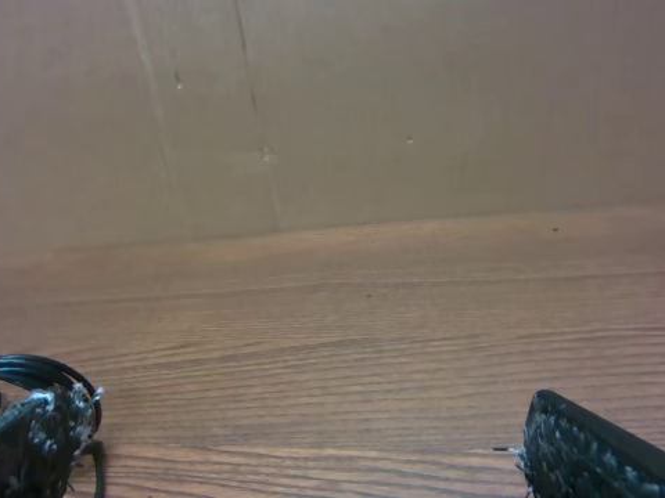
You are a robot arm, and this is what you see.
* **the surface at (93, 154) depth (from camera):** 624 mm
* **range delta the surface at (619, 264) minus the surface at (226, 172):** -158 mm
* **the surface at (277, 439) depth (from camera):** 318 mm
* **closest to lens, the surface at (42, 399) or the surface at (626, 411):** the surface at (42, 399)
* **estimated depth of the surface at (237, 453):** 311 mm
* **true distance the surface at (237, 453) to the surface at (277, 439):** 29 mm
